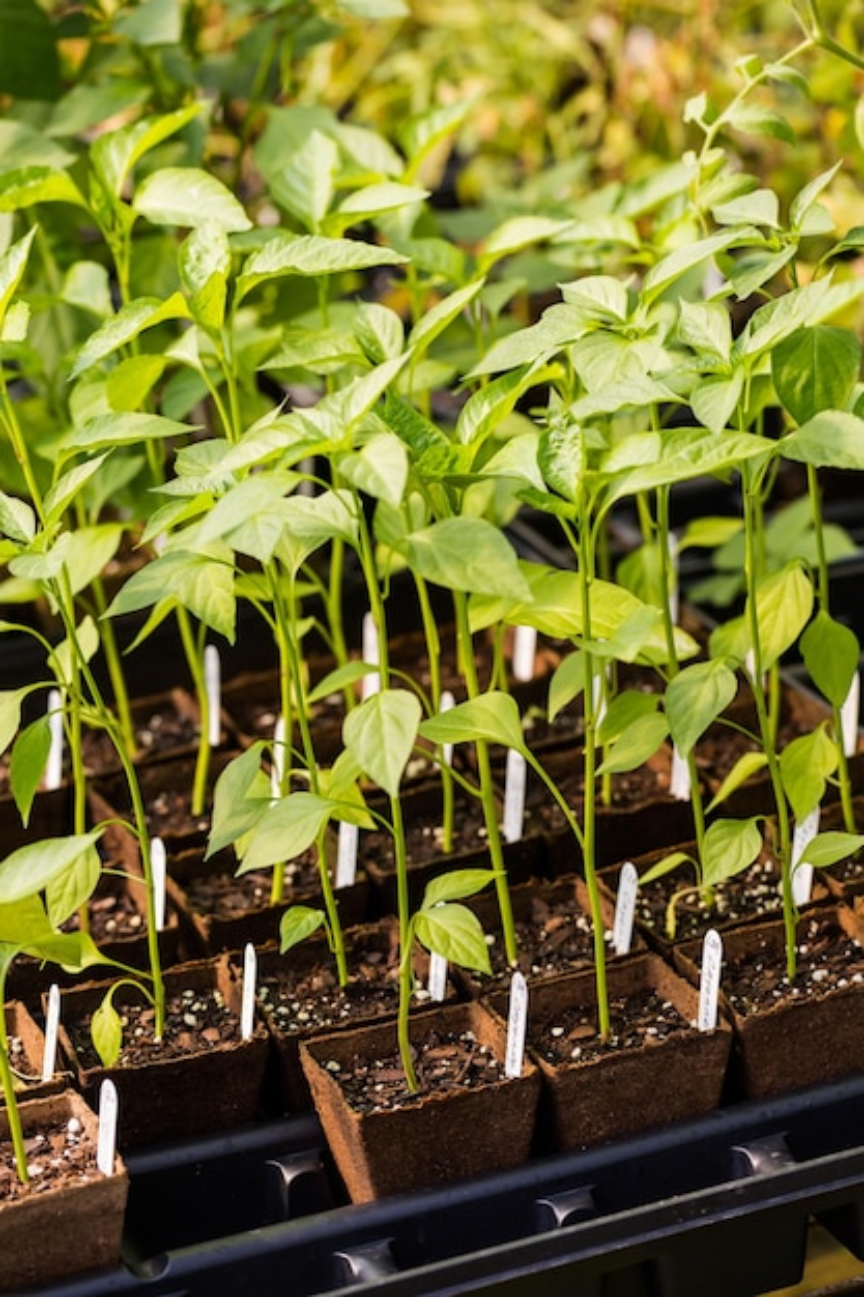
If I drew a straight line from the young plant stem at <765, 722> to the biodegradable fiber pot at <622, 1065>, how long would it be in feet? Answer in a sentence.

The distance of the young plant stem at <765, 722> from the biodegradable fiber pot at <622, 1065> is about 0.5 feet.

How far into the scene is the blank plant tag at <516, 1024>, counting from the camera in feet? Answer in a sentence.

The distance between the lens and the blank plant tag at <516, 1024> is 3.9 feet.

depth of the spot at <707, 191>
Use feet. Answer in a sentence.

From where the picture was taken, the spot at <707, 191> is about 4.4 feet away.

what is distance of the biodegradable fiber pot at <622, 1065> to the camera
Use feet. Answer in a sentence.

The camera's distance to the biodegradable fiber pot at <622, 1065> comes out to 4.0 feet.

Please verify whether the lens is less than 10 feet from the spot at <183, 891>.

yep

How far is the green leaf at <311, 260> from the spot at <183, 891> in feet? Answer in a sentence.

The 3D distance between the green leaf at <311, 260> and the spot at <183, 891> comes to 1.1 feet.

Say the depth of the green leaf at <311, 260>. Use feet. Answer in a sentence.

In camera coordinates, the green leaf at <311, 260> has a depth of 4.0 feet.

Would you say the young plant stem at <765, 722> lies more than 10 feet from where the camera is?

nope

